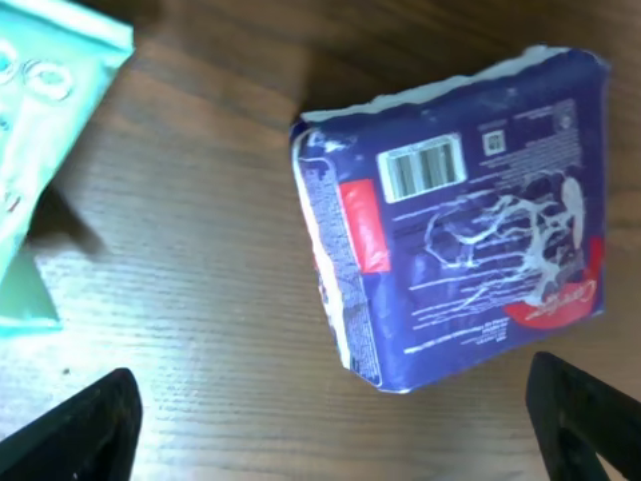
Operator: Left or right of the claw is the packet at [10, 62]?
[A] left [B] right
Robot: A
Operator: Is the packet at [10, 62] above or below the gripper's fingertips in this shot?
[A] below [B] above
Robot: B
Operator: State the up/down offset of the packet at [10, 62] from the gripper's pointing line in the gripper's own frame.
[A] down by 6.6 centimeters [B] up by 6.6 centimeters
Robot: B
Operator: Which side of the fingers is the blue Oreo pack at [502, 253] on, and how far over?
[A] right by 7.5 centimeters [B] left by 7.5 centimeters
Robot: A
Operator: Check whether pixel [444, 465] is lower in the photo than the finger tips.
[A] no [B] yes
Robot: B
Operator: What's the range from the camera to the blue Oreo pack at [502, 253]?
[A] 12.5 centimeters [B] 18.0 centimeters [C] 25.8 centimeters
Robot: B
